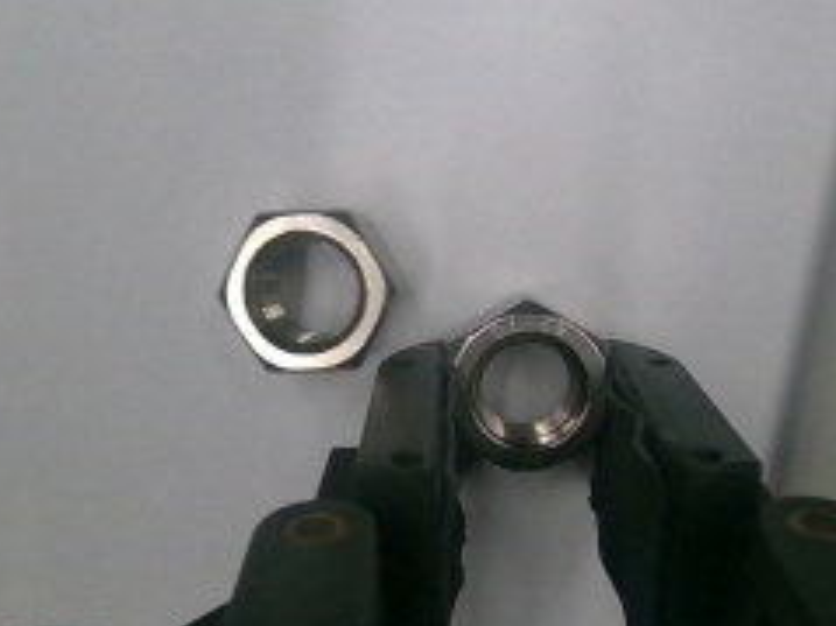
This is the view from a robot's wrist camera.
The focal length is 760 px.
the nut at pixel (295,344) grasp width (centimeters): 2.2
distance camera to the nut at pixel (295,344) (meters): 0.103
